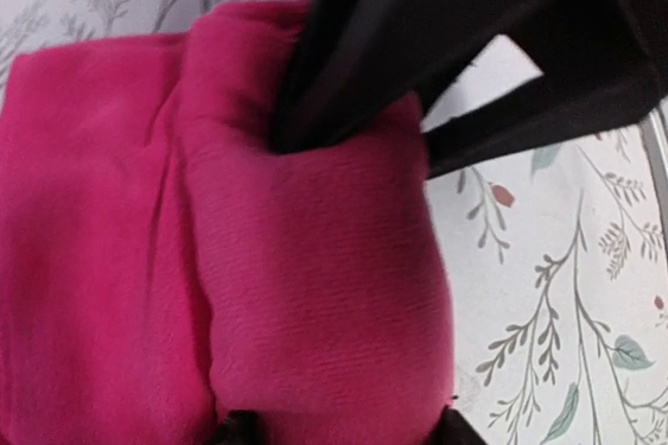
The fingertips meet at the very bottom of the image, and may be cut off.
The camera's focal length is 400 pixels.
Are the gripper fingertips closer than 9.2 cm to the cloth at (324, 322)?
yes
